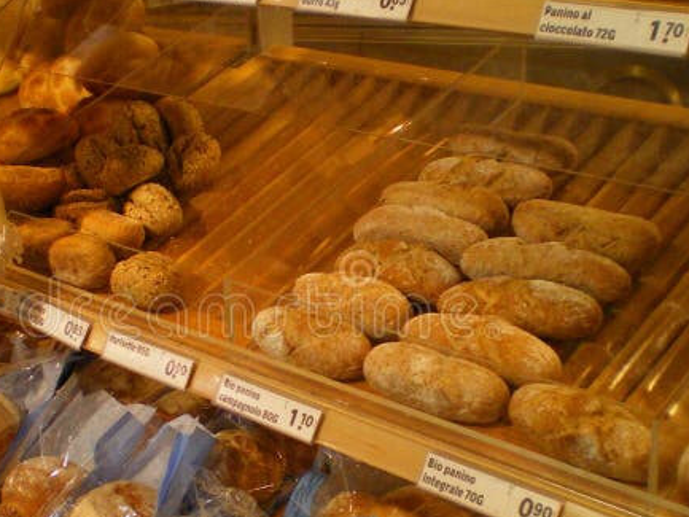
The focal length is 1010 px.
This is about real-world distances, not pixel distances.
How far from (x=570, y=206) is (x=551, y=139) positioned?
6.7 inches

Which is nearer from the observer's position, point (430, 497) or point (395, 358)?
point (395, 358)

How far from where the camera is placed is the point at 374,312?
119 cm

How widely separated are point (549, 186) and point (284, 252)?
0.37 metres

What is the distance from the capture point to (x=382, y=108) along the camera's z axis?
164 centimetres

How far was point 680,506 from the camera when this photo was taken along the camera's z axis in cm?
88

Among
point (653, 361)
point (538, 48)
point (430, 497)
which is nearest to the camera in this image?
point (653, 361)

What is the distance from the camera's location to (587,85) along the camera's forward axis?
1.58 meters

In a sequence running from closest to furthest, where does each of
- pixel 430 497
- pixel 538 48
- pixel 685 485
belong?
1. pixel 685 485
2. pixel 430 497
3. pixel 538 48

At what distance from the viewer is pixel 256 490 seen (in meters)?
1.44

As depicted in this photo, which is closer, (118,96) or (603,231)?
(603,231)

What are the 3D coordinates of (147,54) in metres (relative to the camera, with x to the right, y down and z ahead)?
(-0.34, -0.35, 1.75)

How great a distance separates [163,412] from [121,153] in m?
0.41

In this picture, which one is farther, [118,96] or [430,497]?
[118,96]

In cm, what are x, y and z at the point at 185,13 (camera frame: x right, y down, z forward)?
(-28, -43, 177)

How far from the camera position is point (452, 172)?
143 cm

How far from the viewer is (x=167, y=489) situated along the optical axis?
1.32 metres

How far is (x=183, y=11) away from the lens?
1769 mm

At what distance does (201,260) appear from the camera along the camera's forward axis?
1460 millimetres

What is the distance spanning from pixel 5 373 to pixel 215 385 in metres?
0.63

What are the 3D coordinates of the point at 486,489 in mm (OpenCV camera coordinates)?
(131, 216, 952)

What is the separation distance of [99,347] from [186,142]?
0.47m

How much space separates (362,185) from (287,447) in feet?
1.34
